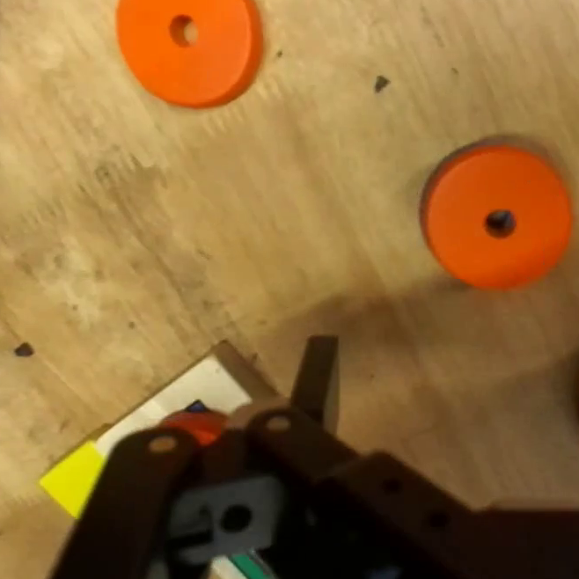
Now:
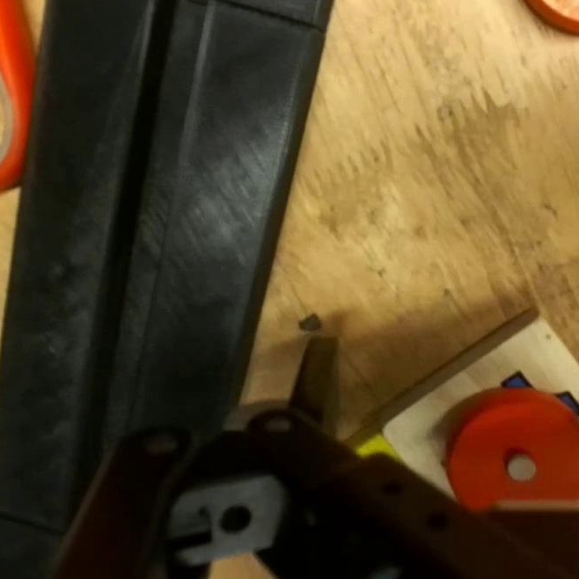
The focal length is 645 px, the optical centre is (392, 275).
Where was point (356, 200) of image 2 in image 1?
[43, 247]
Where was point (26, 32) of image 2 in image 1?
out of view
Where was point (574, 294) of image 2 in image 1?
[237, 326]
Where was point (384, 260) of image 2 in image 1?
[75, 298]
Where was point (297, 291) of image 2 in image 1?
[8, 324]
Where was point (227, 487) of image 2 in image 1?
on the gripper
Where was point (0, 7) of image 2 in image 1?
out of view
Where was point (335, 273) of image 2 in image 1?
[37, 309]
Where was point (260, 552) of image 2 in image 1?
on the gripper
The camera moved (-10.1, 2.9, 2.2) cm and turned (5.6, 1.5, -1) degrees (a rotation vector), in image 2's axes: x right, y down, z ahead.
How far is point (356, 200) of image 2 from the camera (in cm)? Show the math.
In image 1: (43, 247)
Lens distortion: small
Without the rotation = (43, 247) rotated by (-5.6, -1.5, 1) degrees = (21, 304)
Shift in x = 21 - 356 = -335 px
Pixels from centre = 21 - 392 = -371 px
Depth = (focal length * move right - pixels from centre * move ahead) / shift = (645 * (-10.1) - (-371) * 2.2) / (-335) = (-6514.5 - (-816.2)) / (-335) = -5698.3 / (-335) = 17.0 cm
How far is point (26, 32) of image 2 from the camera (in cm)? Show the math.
In image 1: out of view, so can't triangulate
Depth by eye: about 16.2 cm
